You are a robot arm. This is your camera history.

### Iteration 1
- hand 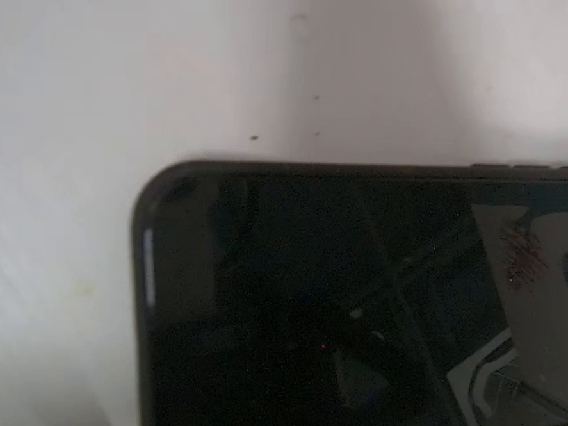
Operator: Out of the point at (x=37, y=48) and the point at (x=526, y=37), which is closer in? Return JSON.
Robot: {"answer": "point at (x=37, y=48)"}
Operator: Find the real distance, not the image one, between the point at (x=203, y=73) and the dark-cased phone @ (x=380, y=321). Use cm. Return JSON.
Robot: {"answer_cm": 6.3}
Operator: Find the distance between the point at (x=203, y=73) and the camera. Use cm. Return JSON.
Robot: {"answer_cm": 9.0}
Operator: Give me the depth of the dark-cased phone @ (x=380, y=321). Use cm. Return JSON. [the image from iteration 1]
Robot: {"answer_cm": 9.9}

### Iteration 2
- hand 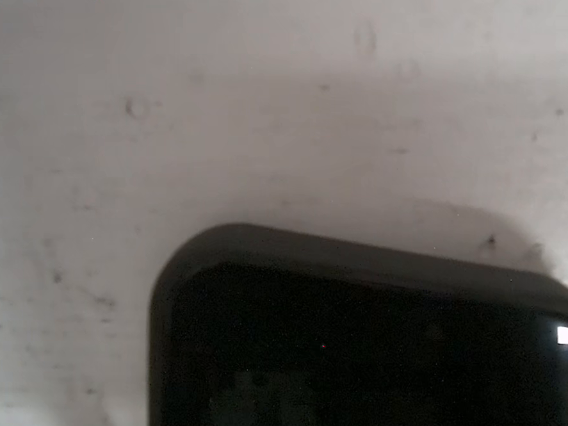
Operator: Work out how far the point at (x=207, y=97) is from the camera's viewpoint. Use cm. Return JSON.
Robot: {"answer_cm": 5.6}

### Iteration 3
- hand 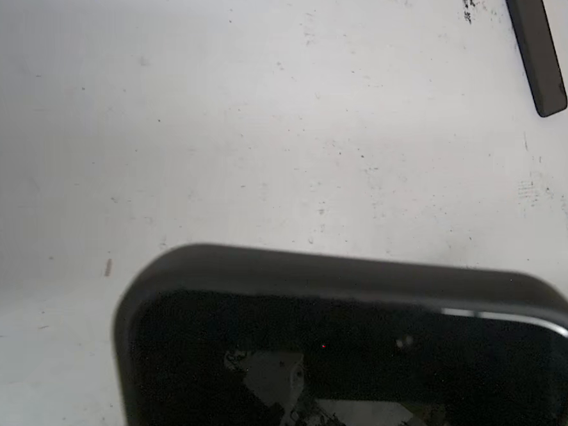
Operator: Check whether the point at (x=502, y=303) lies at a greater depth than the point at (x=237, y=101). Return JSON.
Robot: {"answer": false}

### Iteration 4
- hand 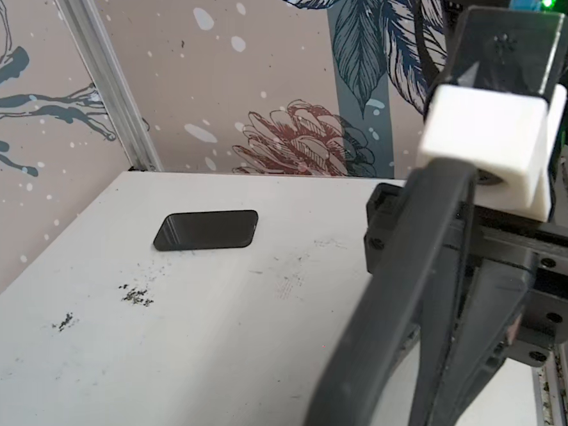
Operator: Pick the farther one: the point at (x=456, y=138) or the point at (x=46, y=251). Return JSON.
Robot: {"answer": "point at (x=46, y=251)"}
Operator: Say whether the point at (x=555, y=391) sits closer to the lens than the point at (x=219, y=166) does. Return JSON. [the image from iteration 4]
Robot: {"answer": true}
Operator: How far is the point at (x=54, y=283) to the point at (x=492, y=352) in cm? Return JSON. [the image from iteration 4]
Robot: {"answer_cm": 64.7}
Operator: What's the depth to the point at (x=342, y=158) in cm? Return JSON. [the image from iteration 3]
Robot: {"answer_cm": 31.8}
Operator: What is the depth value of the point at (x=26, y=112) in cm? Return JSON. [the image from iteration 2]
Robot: {"answer_cm": 5.9}
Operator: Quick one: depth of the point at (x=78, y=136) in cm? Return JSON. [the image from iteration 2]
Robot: {"answer_cm": 6.0}
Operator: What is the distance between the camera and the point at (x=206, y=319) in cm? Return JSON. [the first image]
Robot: {"answer_cm": 8.8}
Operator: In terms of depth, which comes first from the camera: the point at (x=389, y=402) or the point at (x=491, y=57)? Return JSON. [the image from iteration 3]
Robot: {"answer": "point at (x=389, y=402)"}
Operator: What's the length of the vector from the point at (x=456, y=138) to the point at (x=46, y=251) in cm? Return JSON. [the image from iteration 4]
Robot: {"answer_cm": 74.3}
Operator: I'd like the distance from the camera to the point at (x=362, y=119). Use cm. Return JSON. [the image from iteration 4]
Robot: {"answer_cm": 72.1}
